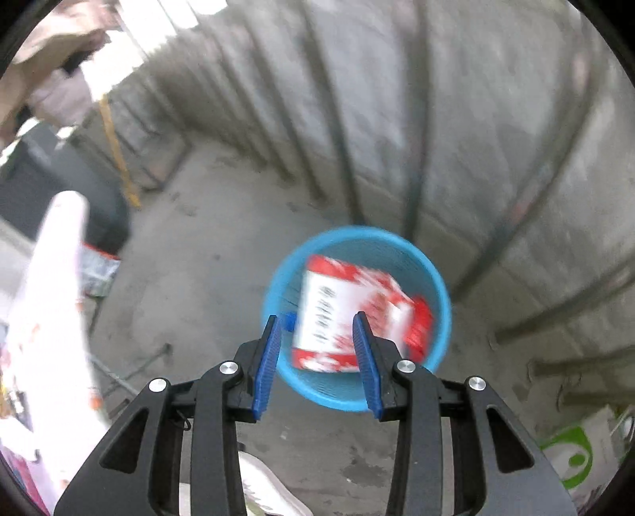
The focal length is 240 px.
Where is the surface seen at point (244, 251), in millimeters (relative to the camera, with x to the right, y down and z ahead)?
(-204, -26, 672)

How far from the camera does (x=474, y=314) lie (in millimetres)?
429

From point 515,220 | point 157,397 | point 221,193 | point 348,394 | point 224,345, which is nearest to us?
point 157,397

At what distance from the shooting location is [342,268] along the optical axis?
1.113ft

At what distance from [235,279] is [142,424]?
2.040 ft

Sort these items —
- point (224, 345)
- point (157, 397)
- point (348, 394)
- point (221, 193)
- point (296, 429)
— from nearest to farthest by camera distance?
point (157, 397), point (348, 394), point (296, 429), point (224, 345), point (221, 193)

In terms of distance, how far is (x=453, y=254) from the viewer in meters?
0.484

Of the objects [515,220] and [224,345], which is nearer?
[515,220]

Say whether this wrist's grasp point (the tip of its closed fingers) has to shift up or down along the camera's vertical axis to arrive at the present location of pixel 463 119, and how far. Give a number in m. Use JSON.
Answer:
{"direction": "up", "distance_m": 0.205}

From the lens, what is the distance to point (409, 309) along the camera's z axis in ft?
0.926

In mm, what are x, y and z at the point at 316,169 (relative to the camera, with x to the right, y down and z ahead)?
(-1, -228, 581)

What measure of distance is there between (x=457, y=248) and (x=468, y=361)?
0.823 feet

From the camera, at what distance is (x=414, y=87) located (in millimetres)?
193

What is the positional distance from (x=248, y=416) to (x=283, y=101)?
1.630ft

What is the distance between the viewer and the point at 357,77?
0.880 feet

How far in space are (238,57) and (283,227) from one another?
46.7 centimetres

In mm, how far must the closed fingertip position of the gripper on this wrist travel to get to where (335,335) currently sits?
192

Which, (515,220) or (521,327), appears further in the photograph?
(521,327)

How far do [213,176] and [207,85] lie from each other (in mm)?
378

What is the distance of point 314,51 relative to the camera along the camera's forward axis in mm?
232

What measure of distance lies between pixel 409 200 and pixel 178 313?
2.234ft

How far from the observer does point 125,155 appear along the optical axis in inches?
40.06

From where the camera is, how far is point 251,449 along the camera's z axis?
428mm

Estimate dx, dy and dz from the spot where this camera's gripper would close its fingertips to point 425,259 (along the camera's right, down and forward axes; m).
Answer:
(0.144, -0.038, 0.173)

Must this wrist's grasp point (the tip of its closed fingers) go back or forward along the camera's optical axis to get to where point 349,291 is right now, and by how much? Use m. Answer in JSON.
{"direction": "forward", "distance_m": 0.201}

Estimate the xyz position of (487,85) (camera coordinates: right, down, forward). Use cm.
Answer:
(17.2, -17.7, 15.1)

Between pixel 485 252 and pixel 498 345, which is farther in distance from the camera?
pixel 498 345
